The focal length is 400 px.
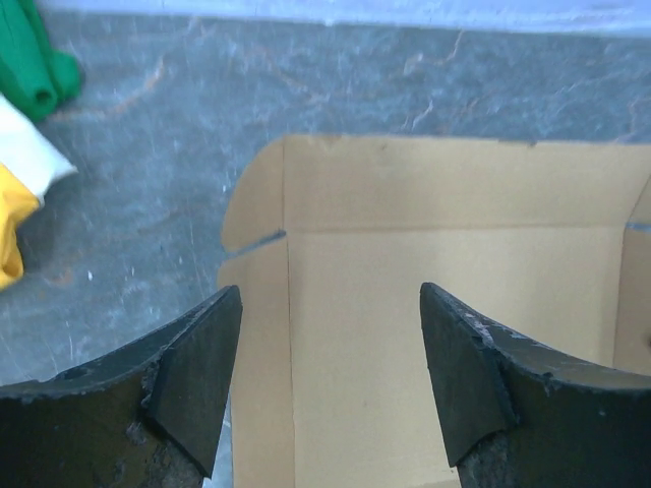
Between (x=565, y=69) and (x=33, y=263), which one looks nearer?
(x=33, y=263)

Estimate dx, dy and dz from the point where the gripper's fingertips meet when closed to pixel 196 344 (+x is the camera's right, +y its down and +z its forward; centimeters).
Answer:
(-3.2, 0.7, -4.8)

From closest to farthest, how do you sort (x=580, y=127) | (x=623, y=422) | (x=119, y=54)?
1. (x=623, y=422)
2. (x=119, y=54)
3. (x=580, y=127)

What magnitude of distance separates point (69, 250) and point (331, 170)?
243mm

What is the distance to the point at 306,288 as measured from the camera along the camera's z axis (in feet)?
0.86

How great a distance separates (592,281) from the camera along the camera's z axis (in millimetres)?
292

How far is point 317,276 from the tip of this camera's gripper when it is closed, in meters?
0.11

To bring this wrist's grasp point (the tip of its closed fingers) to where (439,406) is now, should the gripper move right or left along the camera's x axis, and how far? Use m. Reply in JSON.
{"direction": "right", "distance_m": 0.036}

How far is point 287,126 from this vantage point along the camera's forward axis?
39.3 centimetres

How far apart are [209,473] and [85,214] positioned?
0.987 ft

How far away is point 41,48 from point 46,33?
0.165ft

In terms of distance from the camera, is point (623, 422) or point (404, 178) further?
point (404, 178)

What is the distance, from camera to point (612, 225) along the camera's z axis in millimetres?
286

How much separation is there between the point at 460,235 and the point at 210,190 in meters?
0.22

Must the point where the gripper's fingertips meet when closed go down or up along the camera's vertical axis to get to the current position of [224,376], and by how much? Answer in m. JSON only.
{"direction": "down", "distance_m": 0.023}

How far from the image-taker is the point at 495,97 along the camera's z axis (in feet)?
1.49

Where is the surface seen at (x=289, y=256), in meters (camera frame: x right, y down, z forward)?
(-0.027, 0.009, 0.255)

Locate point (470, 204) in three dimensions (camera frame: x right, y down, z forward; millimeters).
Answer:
(90, -25, 258)

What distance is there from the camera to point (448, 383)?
113mm

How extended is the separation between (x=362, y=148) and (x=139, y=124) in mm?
247

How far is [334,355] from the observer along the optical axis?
0.27m

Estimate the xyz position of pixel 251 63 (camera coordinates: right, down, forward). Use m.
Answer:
(-0.082, -0.184, 0.404)

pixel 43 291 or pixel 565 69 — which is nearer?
pixel 43 291

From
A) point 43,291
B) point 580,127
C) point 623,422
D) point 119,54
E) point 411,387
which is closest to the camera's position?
point 623,422

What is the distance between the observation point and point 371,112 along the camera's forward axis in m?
0.42

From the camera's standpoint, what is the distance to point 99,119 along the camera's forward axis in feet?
1.18

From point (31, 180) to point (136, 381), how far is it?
28.1 cm
